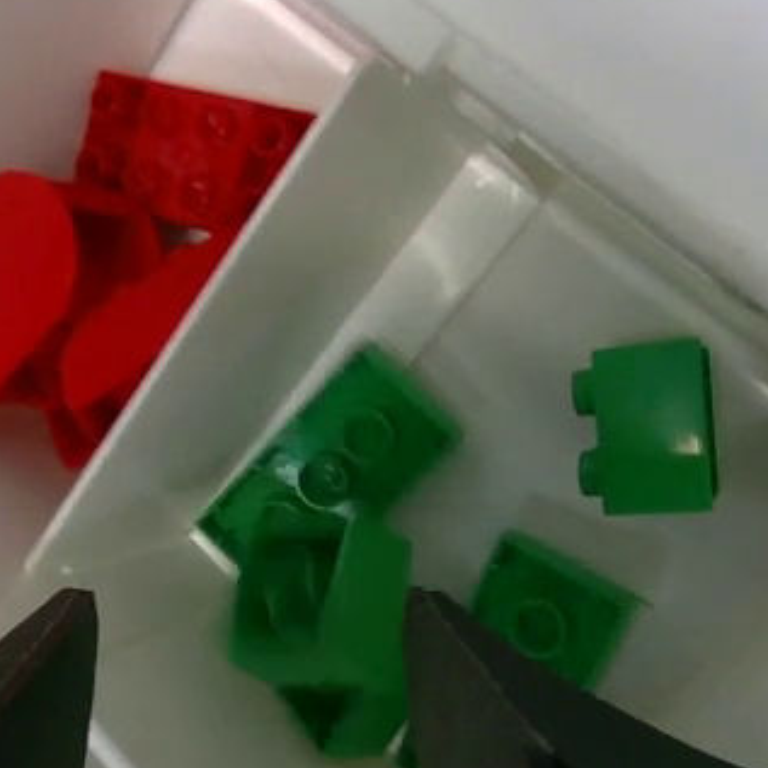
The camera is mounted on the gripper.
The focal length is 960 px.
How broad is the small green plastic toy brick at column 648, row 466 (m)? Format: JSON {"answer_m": 0.020}
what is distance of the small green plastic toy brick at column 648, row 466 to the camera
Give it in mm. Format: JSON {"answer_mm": 177}
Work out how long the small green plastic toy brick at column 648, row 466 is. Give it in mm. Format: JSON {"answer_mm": 31}
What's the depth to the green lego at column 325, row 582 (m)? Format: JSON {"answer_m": 0.204}
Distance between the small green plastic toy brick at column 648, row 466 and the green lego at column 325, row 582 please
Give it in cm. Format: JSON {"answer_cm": 6.9}
